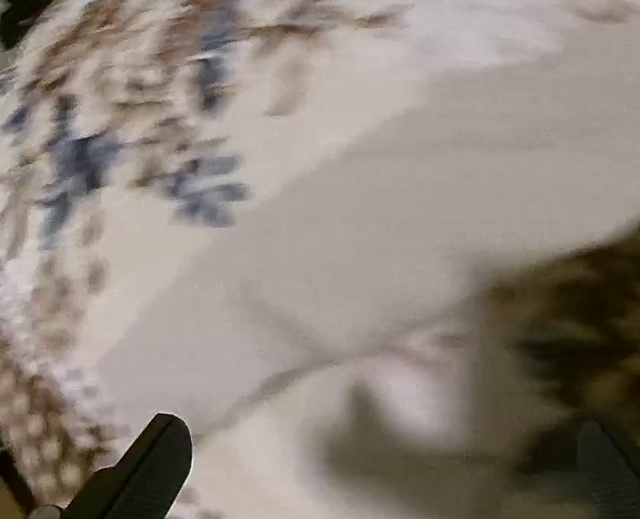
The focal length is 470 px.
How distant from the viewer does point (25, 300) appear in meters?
0.371

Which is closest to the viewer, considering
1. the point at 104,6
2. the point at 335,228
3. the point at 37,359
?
the point at 335,228

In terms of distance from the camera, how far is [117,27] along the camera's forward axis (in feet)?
1.492

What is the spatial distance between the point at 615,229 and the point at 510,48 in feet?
0.436

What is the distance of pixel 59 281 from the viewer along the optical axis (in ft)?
1.169

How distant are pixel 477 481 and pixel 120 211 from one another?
311 millimetres

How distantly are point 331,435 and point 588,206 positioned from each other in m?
0.174

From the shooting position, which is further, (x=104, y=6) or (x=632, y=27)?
(x=104, y=6)

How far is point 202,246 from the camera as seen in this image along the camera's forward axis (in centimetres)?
30.1

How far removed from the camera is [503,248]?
22.0 cm

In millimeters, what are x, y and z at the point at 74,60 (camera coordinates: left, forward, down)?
(303, 476, -240)

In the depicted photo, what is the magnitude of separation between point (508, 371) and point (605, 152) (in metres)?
0.128

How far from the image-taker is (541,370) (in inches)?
7.55

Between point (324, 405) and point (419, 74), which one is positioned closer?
point (324, 405)

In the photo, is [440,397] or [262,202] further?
[262,202]

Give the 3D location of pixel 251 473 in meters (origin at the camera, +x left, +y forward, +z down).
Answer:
(0.040, 0.230, 0.113)

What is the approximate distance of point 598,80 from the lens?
0.222 meters

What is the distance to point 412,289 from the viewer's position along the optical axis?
0.234 metres

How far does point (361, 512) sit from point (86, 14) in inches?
25.82

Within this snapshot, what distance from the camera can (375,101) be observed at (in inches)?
11.06

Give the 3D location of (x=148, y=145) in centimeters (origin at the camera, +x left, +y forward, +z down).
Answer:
(14.0, 35.5, -9.2)

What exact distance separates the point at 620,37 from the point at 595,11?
0.027 meters

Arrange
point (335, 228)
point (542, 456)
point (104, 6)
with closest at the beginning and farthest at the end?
point (542, 456) < point (335, 228) < point (104, 6)
